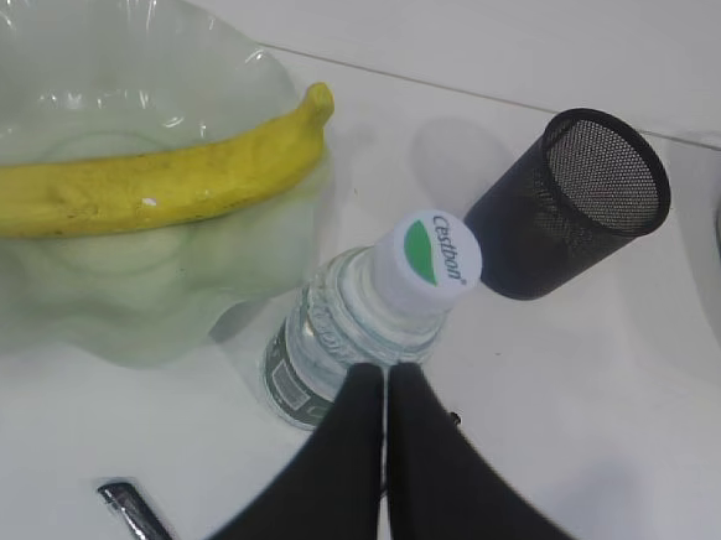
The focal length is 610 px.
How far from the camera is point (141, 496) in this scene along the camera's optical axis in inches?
11.62

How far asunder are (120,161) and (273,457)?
17.2 cm

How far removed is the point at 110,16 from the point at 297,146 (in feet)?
0.435

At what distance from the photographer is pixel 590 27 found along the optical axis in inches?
21.44

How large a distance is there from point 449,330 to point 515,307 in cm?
5.4

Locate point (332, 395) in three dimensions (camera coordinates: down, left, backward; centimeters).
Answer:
(5.1, 1.1, -25.0)

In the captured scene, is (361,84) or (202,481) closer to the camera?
(202,481)

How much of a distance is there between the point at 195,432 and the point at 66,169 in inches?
5.74

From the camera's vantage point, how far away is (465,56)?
0.481 m

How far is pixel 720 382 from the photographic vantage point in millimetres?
434

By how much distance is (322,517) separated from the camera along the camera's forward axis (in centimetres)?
7.1

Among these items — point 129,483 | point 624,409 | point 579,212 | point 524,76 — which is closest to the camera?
point 129,483

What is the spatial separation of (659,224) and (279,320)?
215 millimetres

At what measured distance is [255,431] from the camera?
32.2 centimetres

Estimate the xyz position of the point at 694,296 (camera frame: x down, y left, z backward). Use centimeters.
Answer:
(2.0, -25.1, -45.7)

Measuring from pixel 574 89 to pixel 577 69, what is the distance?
0.081 ft

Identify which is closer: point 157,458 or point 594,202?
point 157,458

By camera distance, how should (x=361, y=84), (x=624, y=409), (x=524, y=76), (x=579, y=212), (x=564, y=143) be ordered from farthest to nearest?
1. (x=524, y=76)
2. (x=361, y=84)
3. (x=624, y=409)
4. (x=564, y=143)
5. (x=579, y=212)

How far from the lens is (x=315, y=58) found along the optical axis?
43.4cm

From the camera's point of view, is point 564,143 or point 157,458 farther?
point 564,143

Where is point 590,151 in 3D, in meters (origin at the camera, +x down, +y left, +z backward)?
(-0.072, -0.141, -0.369)

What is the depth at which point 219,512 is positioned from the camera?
0.996ft

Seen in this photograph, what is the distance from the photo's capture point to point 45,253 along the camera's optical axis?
32.0 centimetres
